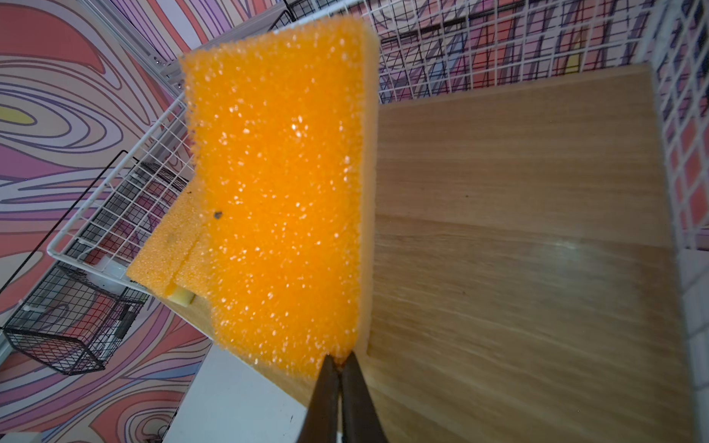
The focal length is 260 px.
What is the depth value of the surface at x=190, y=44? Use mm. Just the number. 497
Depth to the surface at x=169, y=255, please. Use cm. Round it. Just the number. 18
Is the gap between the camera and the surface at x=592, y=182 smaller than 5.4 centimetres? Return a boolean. False
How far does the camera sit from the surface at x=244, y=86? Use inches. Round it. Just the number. 3
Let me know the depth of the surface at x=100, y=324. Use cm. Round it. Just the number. 51
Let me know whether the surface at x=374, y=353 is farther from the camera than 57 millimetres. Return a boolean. True
